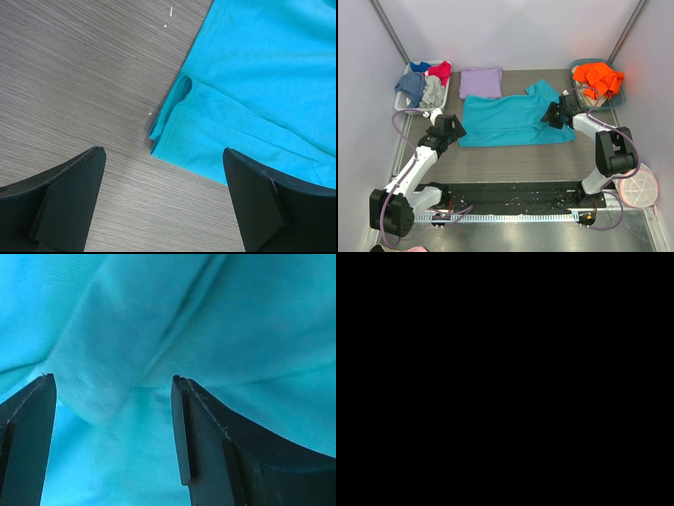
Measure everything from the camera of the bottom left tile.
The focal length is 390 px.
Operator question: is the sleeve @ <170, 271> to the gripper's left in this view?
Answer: No.
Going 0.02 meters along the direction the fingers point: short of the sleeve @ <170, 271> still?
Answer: Yes.
